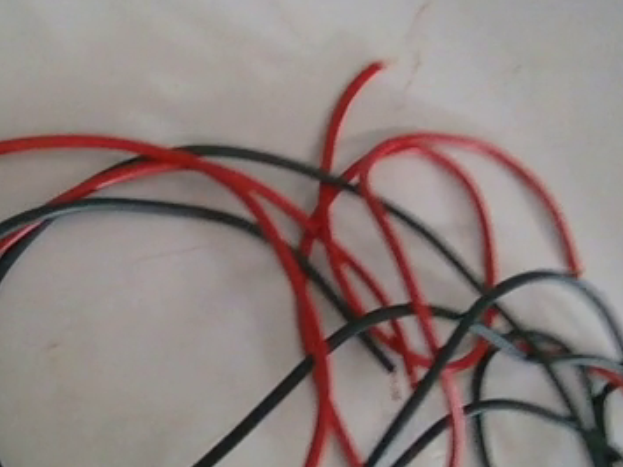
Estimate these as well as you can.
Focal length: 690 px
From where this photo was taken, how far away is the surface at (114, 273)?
16.4 cm

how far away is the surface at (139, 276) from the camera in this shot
16.7 cm

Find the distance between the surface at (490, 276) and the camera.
22.1 cm

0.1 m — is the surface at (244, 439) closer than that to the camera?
no

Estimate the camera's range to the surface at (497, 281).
22.4 cm

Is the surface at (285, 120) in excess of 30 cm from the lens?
no

